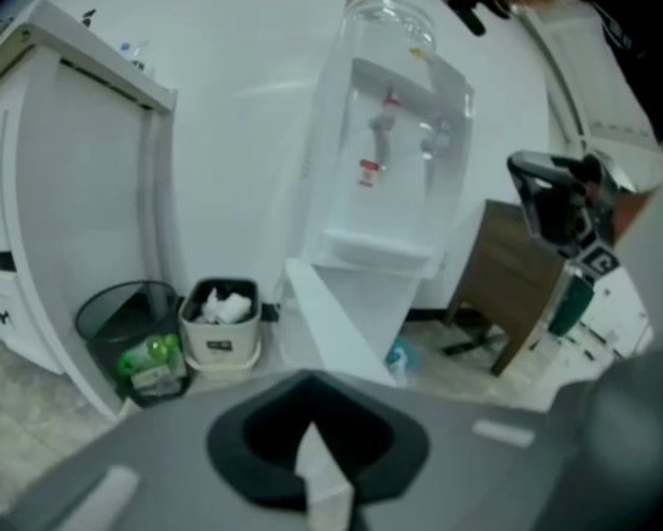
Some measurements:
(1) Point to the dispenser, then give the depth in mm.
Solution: 388,165, 314 mm
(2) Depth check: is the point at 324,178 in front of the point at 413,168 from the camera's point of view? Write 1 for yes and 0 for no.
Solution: 1
